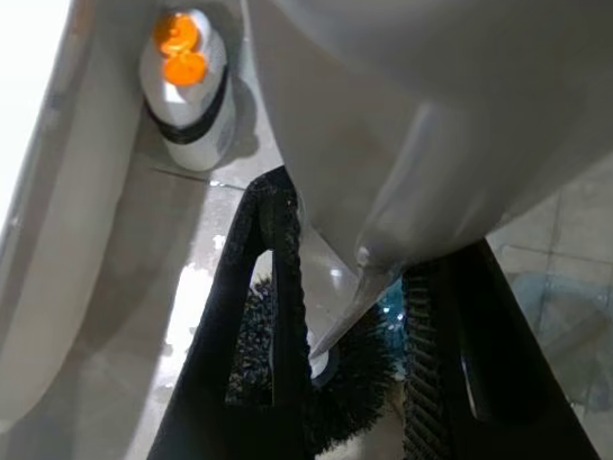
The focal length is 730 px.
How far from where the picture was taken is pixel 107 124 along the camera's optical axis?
2.155ft

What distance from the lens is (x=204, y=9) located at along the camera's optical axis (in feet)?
2.564

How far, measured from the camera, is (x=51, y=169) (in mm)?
371

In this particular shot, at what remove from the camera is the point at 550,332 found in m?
0.749

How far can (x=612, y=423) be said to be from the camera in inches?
29.11

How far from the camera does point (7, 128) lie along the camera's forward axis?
33.9 centimetres

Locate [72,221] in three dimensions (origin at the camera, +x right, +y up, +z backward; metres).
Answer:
(-0.208, 0.008, -0.634)

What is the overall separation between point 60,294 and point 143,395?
143 millimetres

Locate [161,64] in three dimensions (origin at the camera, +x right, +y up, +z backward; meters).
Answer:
(-0.104, 0.118, -0.512)

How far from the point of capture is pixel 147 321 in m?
0.735

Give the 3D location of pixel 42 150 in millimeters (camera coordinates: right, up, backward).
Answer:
(-129, 39, -347)

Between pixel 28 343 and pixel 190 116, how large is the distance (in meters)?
0.256

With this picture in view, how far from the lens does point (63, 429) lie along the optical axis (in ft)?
2.347

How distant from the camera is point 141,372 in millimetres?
728
